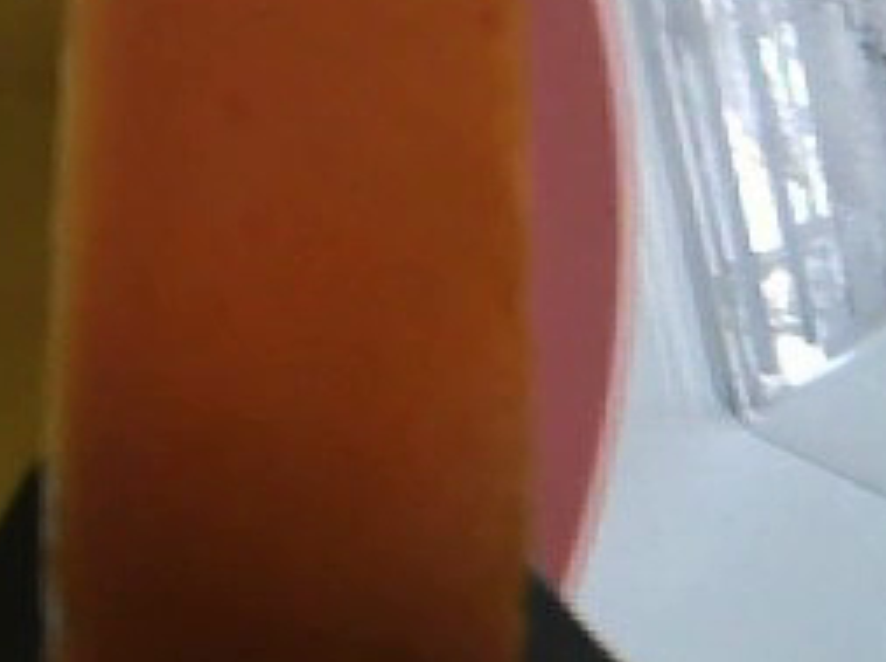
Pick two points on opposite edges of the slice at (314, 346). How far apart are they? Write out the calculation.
True size ≈ 1.9 cm
Endpoints: (54, 346), (527, 346)
Apparent size = 527 - 54 = 473 px
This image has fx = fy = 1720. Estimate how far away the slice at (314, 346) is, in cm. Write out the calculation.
Distance = focal length · true size / apparent size = 1720 · 1.9 / 473 = 6.9 cm
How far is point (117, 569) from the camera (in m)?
0.069
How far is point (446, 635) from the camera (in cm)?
6.9
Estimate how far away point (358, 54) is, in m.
0.069
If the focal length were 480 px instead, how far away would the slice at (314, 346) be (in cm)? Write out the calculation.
Distance = focal length · true size / apparent size = 480 · 1.9 / 473 = 1.9 cm
